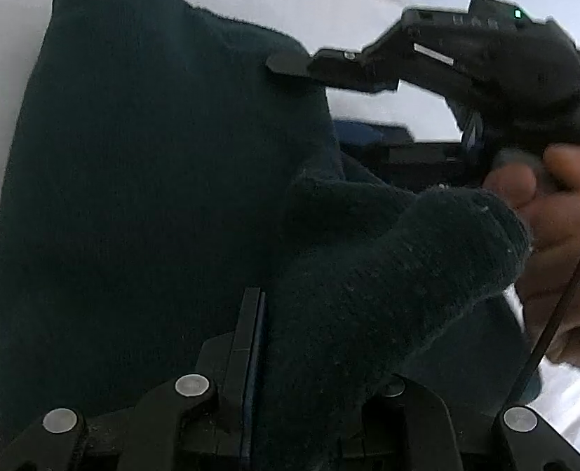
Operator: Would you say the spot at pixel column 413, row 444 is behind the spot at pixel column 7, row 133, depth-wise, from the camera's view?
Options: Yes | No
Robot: No
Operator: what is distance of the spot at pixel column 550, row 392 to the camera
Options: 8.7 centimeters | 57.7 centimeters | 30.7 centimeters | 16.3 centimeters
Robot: 30.7 centimeters
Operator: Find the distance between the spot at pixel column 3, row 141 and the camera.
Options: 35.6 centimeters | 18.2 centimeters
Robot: 18.2 centimeters
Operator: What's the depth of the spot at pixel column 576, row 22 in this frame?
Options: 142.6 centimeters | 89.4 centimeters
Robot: 142.6 centimeters
